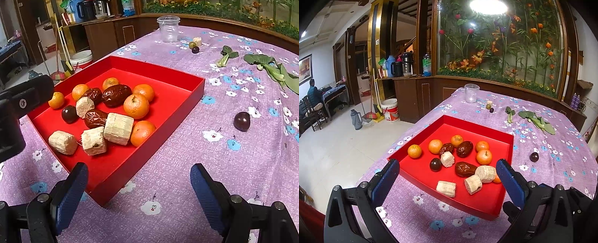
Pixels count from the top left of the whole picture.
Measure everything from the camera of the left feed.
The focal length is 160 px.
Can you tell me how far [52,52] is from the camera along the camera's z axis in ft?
10.561

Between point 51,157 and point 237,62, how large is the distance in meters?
0.466

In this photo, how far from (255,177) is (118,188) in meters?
0.158

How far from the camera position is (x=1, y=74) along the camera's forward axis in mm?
2333

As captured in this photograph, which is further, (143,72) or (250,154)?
(143,72)

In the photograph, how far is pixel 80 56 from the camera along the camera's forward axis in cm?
177.4

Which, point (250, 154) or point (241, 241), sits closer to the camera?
point (241, 241)

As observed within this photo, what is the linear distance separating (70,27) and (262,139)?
223.3cm

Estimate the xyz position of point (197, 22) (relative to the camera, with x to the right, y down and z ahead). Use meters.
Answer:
(0.403, -0.801, 1.120)

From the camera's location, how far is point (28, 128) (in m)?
0.242

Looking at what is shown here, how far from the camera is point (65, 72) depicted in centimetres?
202.5

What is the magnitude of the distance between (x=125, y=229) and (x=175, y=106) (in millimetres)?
189

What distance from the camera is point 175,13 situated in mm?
1172

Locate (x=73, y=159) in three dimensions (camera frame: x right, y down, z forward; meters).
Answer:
(-0.098, 0.050, 0.193)

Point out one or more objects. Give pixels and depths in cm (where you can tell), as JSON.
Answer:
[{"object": "pale chunk", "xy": [197, 40], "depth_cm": 45.8}, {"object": "red tray", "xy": [197, 90], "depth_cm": 23.8}, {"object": "clear plastic cup", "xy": [169, 29]}, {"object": "dark plum", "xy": [69, 113], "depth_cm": 23.6}]

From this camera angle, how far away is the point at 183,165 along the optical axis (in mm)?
181

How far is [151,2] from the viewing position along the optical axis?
4.067 feet

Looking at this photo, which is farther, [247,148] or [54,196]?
[247,148]
